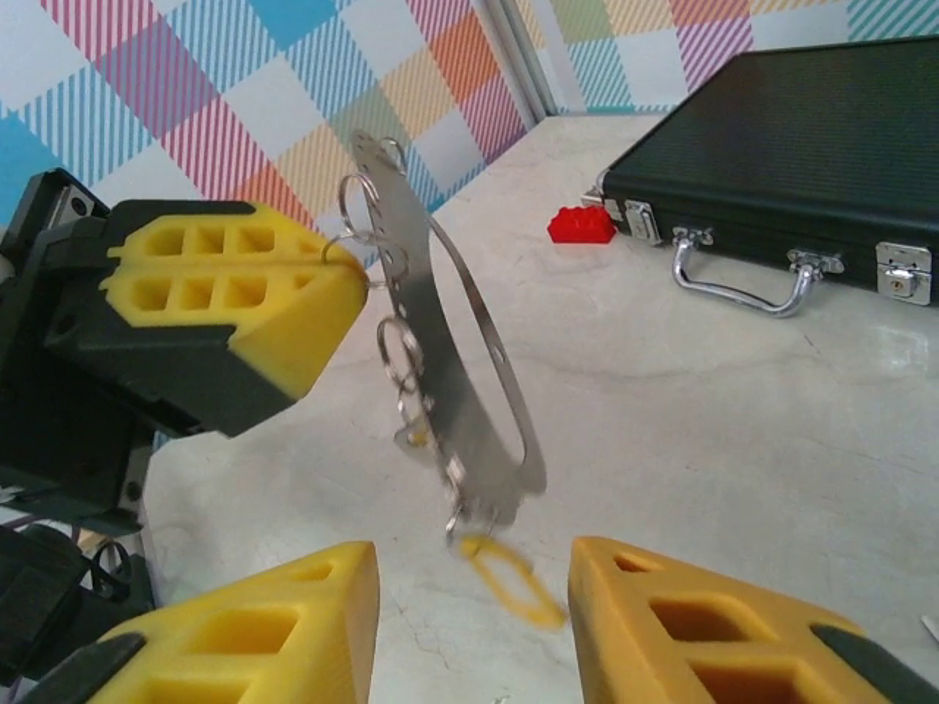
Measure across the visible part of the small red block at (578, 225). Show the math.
True size: about 6.3 cm
Edges: (549, 225), (614, 225)
Size in pixels = 614 - 549 = 65 px
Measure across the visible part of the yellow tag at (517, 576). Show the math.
True size: about 2.8 cm
Edges: (494, 595), (531, 566)
Size in pixels = sqrt((531 - 494)^2 + (595 - 566)^2) = 47 px
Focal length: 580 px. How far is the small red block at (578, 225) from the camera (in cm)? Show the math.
Depth = focal length * true size / size in pixels = 580 * 6.3 / 65 = 56.2 cm
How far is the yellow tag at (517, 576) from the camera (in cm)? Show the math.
Depth = focal length * true size / size in pixels = 580 * 2.8 / 47 = 34.6 cm
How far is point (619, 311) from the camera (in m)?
0.462
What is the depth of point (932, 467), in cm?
27.9
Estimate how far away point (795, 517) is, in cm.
29.2
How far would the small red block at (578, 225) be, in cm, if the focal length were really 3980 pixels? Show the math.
Depth = focal length * true size / size in pixels = 3980 * 6.3 / 65 = 385.8 cm
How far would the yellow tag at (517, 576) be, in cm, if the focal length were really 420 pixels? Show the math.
Depth = focal length * true size / size in pixels = 420 * 2.8 / 47 = 25.0 cm
